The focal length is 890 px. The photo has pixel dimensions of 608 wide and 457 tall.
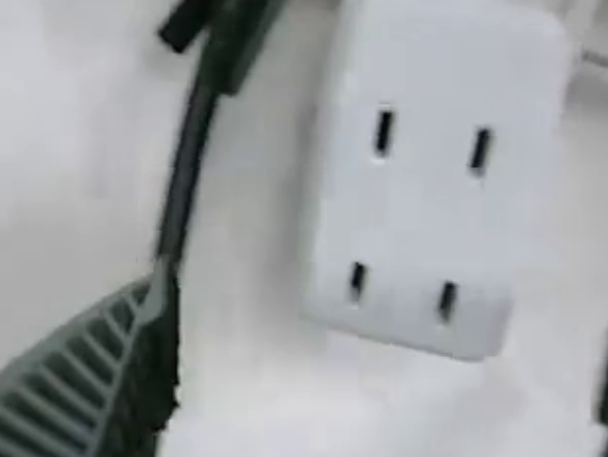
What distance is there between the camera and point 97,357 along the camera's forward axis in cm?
10.5

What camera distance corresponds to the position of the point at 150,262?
0.144m

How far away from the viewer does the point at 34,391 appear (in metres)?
0.098

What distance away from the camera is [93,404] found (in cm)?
9.9

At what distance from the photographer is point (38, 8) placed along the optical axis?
0.415 feet

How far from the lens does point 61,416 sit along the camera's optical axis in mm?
96

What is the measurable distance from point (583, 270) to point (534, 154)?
1.60 inches

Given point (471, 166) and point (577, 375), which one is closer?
point (471, 166)

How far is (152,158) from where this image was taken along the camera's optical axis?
0.449ft

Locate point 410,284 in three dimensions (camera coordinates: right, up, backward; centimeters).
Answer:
(1.4, -0.7, -11.9)

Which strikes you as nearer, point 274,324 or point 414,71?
point 414,71

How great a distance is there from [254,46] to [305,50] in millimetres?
15

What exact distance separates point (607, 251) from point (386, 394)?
0.141ft

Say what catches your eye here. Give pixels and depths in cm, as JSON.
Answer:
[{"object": "outlet block", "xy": [431, 237], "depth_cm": 11.6}]

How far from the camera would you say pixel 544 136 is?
0.112m

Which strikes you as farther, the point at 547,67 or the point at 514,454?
the point at 514,454

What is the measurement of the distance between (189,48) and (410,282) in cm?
4.5

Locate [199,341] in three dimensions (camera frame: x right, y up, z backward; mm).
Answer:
(-18, -19, -151)
